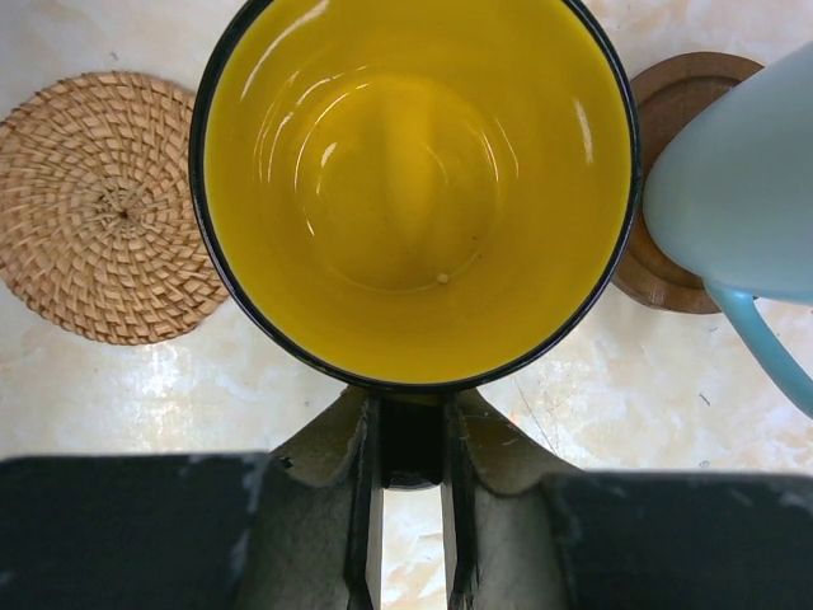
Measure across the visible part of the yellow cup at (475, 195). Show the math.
Real size ≈ 8.6 cm
Edges: (193, 195), (638, 195)
Size in pixels = 638 − 193 = 445 px
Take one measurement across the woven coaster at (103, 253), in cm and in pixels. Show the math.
Real size ≈ 10.6 cm
Edges: (77, 78), (123, 343)
Size in pixels = √((123 − 77)² + (343 − 78)²) = 269 px
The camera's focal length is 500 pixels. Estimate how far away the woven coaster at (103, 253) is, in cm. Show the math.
Distance from the camera = focal length × real size / size in pixels = 500 × 10.6 / 269 = 19.7 cm
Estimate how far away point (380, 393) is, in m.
0.11
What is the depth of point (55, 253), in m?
0.19
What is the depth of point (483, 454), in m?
0.08
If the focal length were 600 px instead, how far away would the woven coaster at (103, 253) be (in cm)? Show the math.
Distance from the camera = focal length × real size / size in pixels = 600 × 10.6 / 269 = 23.6 cm
